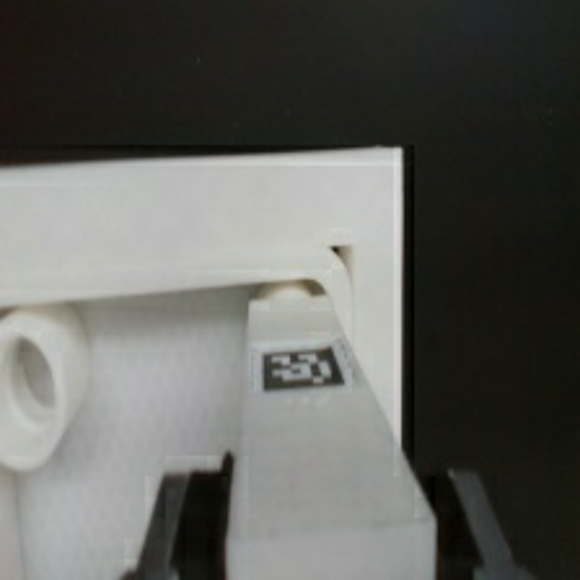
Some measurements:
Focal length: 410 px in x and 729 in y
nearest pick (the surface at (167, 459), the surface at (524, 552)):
surface at (167, 459)
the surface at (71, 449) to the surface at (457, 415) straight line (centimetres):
18.5
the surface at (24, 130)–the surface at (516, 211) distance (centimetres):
22.3
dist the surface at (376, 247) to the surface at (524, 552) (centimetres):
14.0
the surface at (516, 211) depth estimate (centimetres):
20.1
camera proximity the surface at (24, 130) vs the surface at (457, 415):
surface at (24, 130)
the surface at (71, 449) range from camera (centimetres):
18.5
